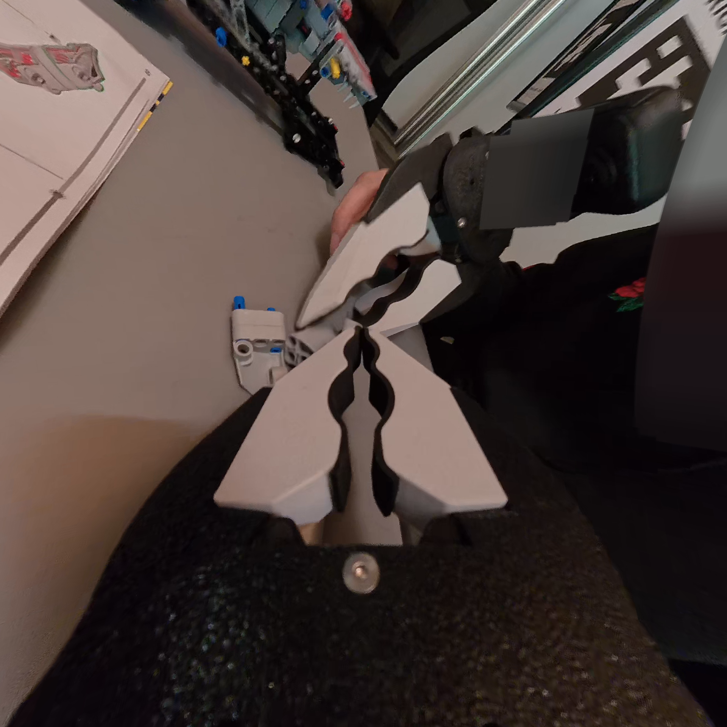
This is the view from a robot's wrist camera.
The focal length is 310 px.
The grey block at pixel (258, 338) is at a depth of 5.4 in.
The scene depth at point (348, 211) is 7.8 in.
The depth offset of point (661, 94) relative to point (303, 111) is -5.4 in.
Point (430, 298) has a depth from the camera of 7.6 in.
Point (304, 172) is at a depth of 9.8 in.
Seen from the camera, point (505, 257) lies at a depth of 101.3 in.
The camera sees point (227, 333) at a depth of 5.6 in.
